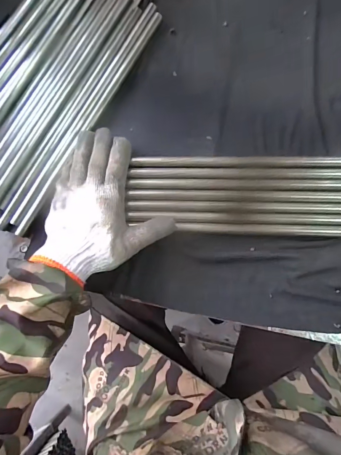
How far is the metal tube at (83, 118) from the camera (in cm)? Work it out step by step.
Endpoints: (150, 4), (13, 224)
Actual size ≈ 35.2 cm
Apparent size = √((150 − 13)² + (224 − 4)²) = 259 px
Focal length ≈ 290 px
Distance = focal length × actual size ÷ apparent size = 290 × 35.2 ÷ 259 = 39.4 cm
